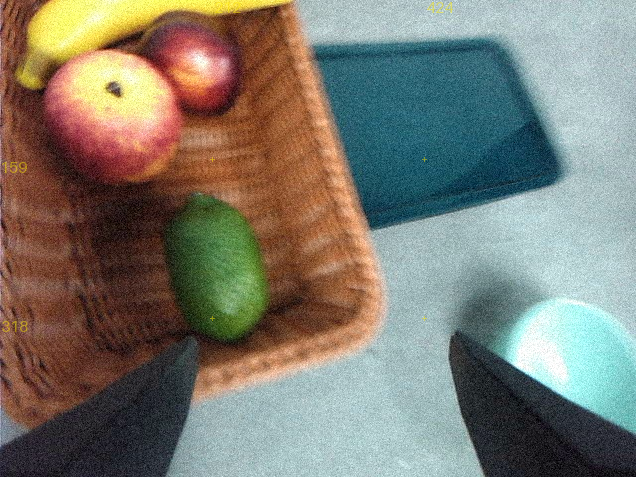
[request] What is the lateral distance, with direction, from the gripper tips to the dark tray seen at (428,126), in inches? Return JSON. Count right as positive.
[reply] {"right_in": 3.5}
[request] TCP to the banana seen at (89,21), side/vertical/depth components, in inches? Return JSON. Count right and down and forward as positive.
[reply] {"right_in": -5.5, "down_in": -3.9, "forward_in": 7.5}
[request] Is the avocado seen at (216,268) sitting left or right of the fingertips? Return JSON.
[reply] {"answer": "left"}
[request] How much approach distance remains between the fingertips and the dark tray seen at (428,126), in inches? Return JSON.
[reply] {"answer_in": 11.8}
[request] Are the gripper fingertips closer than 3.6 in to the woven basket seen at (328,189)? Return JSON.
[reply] {"answer": false}
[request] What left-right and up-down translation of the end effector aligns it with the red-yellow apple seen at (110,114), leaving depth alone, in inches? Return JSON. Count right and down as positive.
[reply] {"right_in": -4.4, "down_in": -1.9}
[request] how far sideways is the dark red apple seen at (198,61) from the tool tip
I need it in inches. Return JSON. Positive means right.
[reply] {"right_in": -3.0}
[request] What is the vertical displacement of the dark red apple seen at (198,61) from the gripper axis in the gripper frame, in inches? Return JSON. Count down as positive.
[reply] {"down_in": -3.0}
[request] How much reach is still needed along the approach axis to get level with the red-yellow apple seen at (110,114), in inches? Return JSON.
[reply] {"answer_in": 5.4}
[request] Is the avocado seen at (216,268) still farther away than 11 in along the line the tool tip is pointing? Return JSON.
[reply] {"answer": false}
